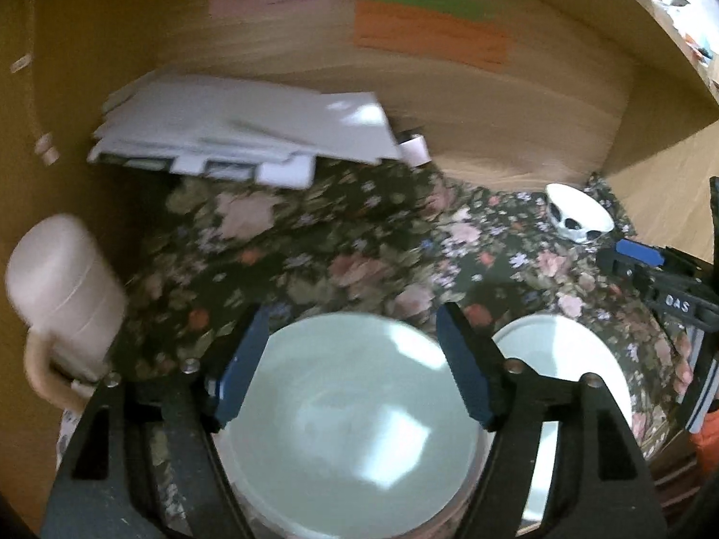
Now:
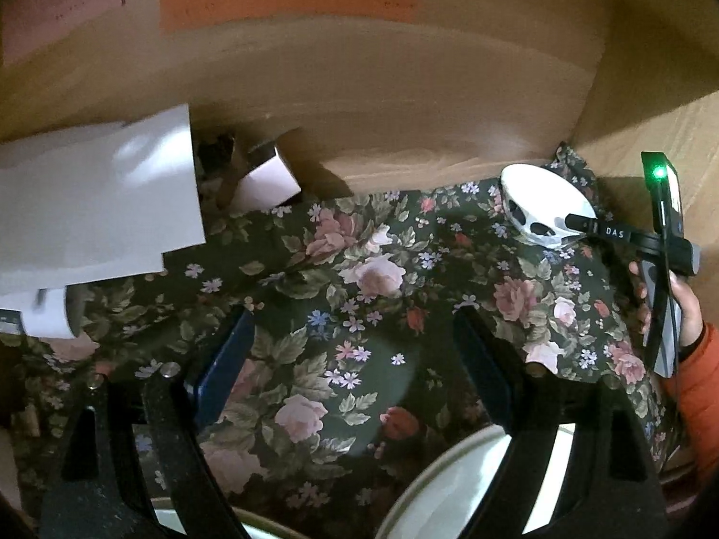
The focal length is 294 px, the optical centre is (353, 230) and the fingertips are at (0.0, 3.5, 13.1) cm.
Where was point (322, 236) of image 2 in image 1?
[435, 193]
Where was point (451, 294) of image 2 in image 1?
[509, 251]
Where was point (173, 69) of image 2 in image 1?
[353, 69]
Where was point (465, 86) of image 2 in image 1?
[528, 120]
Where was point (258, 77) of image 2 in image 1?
[405, 89]
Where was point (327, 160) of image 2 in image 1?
[435, 154]
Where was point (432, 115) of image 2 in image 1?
[505, 138]
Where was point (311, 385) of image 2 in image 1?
[423, 280]
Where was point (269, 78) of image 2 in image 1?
[411, 92]
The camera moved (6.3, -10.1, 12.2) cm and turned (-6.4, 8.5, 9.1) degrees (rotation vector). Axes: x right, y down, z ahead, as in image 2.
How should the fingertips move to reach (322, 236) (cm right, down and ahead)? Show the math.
Same point in image 1: (435, 193)
Lens distortion: small
With the camera's turn undone = (435, 193) rotated by (6.4, -8.5, -9.1) degrees = (382, 152)
Disparity in y = 152 - 236 = -84 px
Pixels from centre = 152 - 230 = -78 px
Depth = (focal length · move down - pixels from centre · move ahead) / disparity = (294 · (-10.1) - (-78) · 12.2) / (-84) = (-2969.4 - (-951.6)) / (-84) = -2017.8 / (-84) = 24.0 cm
Right of the camera = (x - centre x) · depth / focal length = (322 - 353) · 24.0 / 294 = -2.5 cm
Down from the camera = (y - centre y) · depth / focal length = (236 - 230) · 24.0 / 294 = 0.5 cm
From the fingertips = (right, down, depth) - fingertips = (-2.5, 0.5, 24.0) - (0.0, 3.5, 13.1) = (-2.5, -3.0, 10.9) cm
Between the fingers? no
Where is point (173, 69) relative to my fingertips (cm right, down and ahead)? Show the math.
Same point in image 1: (353, 69)
Lens distortion: too large to triangulate
Depth ≈ 17.2 cm
Right of the camera ≈ -14.0 cm
Down from the camera ≈ -12.6 cm
From the fingertips = (right, down, depth) - fingertips = (-14.0, -12.6, 17.2) - (0.0, 3.5, 13.1) = (-14.0, -16.1, 4.1) cm
Between the fingers? no
